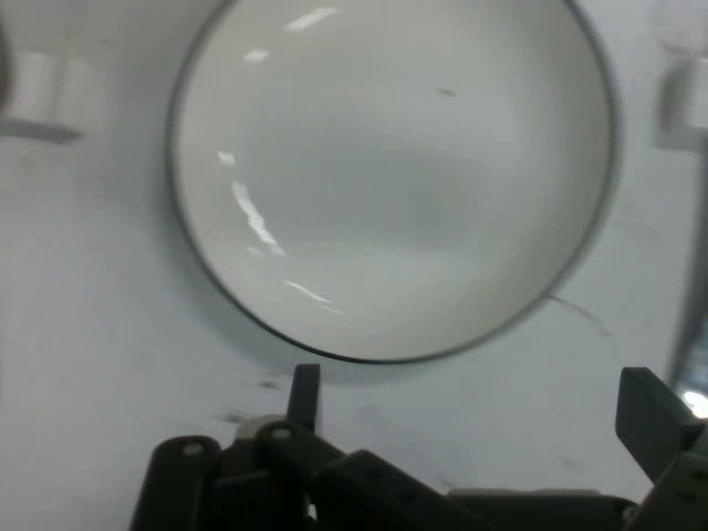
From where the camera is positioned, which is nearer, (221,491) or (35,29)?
(221,491)

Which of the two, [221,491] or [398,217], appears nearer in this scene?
[221,491]

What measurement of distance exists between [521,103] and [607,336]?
0.354 feet

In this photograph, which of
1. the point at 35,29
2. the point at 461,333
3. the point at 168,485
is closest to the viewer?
the point at 168,485

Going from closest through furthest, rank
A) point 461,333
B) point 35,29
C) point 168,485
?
1. point 168,485
2. point 461,333
3. point 35,29

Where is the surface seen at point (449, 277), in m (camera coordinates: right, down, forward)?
(0.041, 0.005, 0.291)

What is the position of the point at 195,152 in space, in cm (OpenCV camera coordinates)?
(-6.9, -4.9, 29.1)

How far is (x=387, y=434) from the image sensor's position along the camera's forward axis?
0.969 ft

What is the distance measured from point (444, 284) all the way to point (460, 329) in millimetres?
22

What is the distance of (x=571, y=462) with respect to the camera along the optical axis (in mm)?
293

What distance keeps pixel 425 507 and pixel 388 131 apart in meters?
0.217

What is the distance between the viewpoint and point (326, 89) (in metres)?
0.294

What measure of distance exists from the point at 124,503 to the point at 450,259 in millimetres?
182

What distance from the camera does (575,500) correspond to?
0.345 feet

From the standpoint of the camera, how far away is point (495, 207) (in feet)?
0.955

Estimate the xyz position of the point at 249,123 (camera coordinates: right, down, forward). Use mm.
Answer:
(-46, -62, 293)

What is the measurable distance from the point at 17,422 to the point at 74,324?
5.1 centimetres

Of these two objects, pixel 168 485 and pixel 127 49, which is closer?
pixel 168 485

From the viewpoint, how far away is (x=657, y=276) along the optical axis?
29.2 cm

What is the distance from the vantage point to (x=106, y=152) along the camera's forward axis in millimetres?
306

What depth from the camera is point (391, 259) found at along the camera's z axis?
0.959 ft

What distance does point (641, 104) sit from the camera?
292 mm

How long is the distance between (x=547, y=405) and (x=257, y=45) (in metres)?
0.202
